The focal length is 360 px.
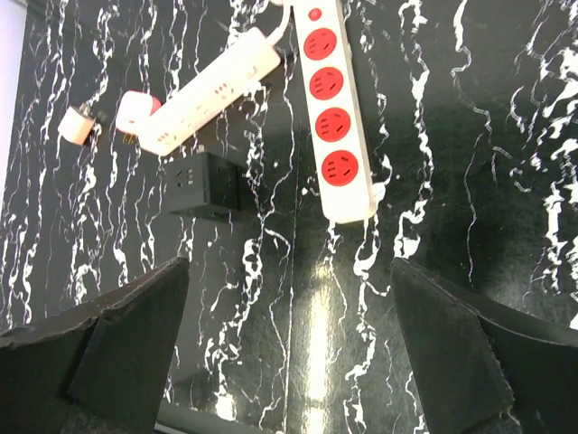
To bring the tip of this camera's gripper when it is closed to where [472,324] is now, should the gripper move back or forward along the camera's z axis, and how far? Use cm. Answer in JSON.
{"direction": "back", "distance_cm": 6.6}

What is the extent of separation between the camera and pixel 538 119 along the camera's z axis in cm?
30.0

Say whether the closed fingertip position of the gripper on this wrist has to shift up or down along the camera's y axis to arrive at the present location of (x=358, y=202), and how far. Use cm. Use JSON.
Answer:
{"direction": "up", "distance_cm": 3.6}

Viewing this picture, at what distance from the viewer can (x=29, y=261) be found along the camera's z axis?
58.7 cm

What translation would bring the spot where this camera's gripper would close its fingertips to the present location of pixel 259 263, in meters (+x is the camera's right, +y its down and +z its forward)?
(-0.035, 0.029, 0.251)

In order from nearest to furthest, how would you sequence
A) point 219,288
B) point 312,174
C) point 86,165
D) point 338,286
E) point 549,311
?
1. point 549,311
2. point 338,286
3. point 312,174
4. point 219,288
5. point 86,165

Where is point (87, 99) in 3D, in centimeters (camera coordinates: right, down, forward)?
(-33.3, -19.7, 56.7)

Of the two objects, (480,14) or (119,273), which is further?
(119,273)

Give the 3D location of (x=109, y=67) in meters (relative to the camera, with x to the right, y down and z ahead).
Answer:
(-0.288, -0.241, 0.551)

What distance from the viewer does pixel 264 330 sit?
38.9 centimetres

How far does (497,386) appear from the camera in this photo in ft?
0.241

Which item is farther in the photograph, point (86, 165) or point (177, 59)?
point (86, 165)

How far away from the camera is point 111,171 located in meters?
0.523

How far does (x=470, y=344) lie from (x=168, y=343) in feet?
0.322

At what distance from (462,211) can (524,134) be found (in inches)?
3.25

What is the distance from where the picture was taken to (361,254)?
352mm

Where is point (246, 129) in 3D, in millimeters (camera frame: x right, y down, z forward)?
(-56, -110, 428)

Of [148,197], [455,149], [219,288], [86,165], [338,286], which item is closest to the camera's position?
[455,149]

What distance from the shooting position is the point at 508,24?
0.318 meters

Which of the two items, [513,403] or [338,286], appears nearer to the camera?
[513,403]

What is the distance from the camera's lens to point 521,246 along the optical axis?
0.296 meters

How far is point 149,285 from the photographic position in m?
0.111

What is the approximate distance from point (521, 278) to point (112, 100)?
57.9 cm

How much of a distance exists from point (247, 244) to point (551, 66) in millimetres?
335

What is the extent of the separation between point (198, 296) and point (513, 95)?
39.1cm

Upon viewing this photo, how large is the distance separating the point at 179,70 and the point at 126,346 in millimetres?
473

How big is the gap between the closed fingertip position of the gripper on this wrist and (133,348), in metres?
0.068
